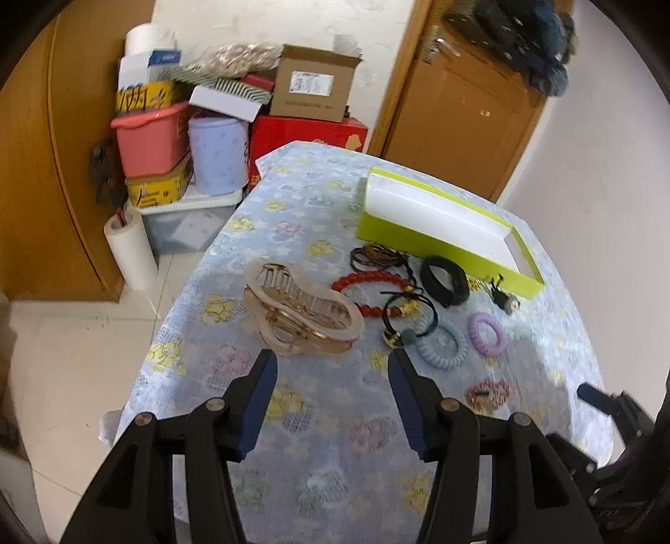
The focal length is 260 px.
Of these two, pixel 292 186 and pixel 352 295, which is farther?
pixel 292 186

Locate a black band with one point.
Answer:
(444,280)

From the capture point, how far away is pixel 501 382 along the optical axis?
192 mm

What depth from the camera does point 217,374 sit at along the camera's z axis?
0.502 ft

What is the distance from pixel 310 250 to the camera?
251 millimetres

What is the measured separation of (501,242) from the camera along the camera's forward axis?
37.6 centimetres

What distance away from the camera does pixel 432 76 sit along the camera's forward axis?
70.4 centimetres

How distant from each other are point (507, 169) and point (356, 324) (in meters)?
1.540

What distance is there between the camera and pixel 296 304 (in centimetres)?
17.5

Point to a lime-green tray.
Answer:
(423, 239)

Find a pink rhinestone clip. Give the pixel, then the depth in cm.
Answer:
(488, 393), 17.9 cm

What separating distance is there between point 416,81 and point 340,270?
97.6 centimetres

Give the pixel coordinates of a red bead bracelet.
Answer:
(370, 277)

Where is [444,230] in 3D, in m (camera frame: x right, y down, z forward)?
(0.163, -0.082, 0.342)

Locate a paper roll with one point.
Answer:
[130, 247]

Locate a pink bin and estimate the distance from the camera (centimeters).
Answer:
[148,140], 49.9 centimeters

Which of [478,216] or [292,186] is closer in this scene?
[292,186]

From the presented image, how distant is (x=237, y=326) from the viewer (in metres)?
0.181

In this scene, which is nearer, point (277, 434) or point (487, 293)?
point (277, 434)

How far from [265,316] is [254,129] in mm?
759

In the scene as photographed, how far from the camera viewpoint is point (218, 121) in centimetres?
56.0

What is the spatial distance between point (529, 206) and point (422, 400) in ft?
5.311

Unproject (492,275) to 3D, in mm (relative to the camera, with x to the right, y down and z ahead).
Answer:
(203, -15, 279)
